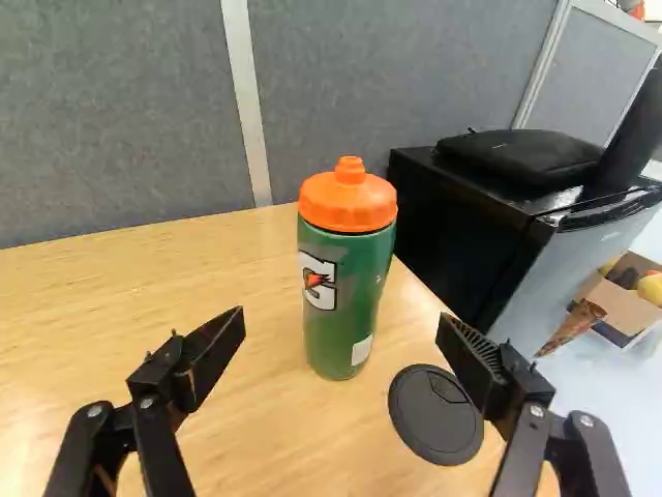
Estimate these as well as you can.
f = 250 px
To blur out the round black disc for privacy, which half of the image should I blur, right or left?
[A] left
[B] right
B
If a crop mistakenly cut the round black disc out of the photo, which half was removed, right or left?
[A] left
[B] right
B
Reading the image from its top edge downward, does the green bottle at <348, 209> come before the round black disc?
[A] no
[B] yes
B
